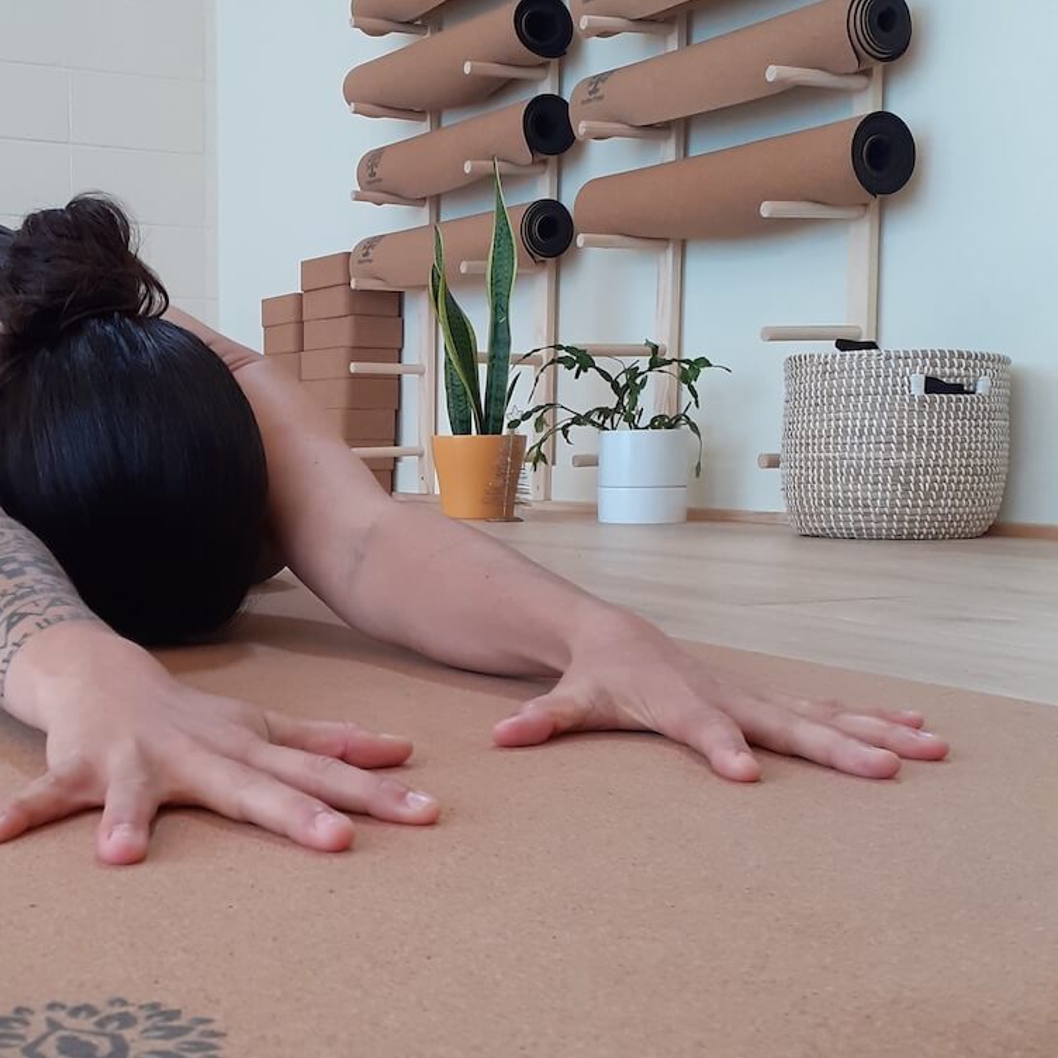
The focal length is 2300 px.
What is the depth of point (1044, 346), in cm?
281.0
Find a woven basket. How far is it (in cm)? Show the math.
Location: (895, 445)
Endpoints: (782, 446), (1010, 439)
Size in pixels = √((1010 − 782)² + (446 − 439)²) = 228 px
True size ≈ 27.9 cm
Depth = focal length × true size / size in pixels = 2300 × 27.9 / 228 = 281.4 cm
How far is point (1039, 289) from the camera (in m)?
2.804
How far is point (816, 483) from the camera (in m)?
2.929
